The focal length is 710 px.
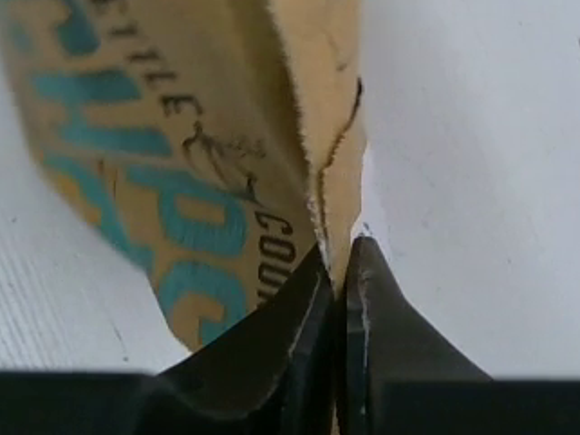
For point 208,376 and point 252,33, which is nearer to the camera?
point 208,376

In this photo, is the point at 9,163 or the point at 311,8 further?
the point at 9,163

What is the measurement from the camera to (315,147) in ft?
0.39

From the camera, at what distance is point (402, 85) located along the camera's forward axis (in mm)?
407

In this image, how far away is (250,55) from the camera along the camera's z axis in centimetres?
11.7

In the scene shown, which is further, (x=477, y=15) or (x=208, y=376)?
(x=477, y=15)

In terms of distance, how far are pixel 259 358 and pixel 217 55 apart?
6.0 cm

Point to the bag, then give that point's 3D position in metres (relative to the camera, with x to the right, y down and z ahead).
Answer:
[141,2], at (-0.028, -0.041, 0.137)

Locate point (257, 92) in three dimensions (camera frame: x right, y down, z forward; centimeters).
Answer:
(-0.5, -2.1, 12.1)

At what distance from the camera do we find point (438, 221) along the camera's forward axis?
41.0 cm

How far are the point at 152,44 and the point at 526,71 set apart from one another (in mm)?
332

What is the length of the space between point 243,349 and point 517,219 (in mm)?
360

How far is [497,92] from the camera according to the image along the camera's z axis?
417 millimetres

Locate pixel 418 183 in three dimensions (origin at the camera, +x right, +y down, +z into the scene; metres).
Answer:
(0.075, -0.020, 0.408)

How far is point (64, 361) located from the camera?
37.6 centimetres

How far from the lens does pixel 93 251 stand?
379 millimetres

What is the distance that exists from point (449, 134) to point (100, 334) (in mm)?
221

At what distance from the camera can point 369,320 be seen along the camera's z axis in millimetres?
96
